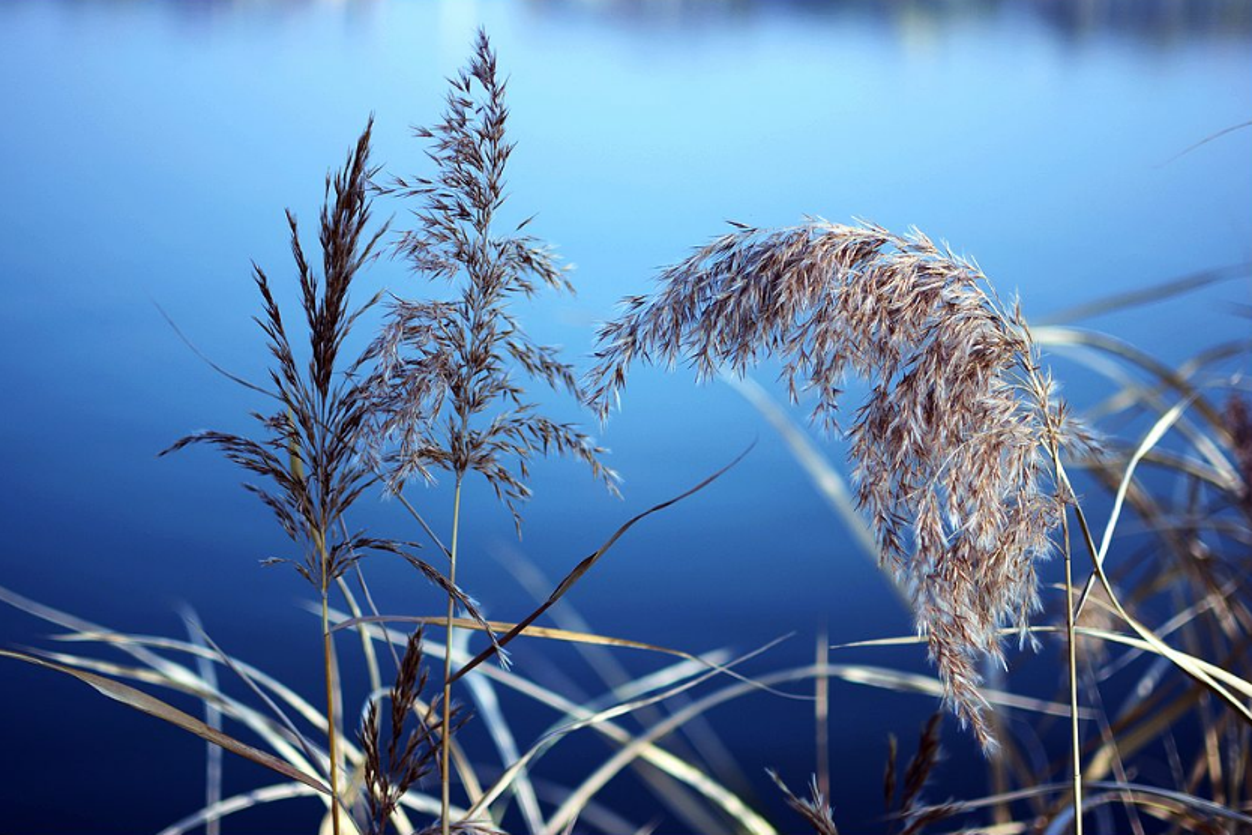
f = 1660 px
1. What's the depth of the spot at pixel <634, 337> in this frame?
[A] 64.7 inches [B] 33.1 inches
B
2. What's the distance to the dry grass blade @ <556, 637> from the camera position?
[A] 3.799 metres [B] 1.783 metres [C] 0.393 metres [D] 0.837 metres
D
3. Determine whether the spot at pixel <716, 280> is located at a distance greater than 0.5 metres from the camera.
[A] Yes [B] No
A
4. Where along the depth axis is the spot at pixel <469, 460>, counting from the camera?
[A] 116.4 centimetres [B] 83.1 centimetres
B
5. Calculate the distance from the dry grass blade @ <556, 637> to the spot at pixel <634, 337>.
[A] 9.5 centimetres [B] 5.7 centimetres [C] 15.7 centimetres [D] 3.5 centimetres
C
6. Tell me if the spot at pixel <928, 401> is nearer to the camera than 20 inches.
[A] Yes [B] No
B
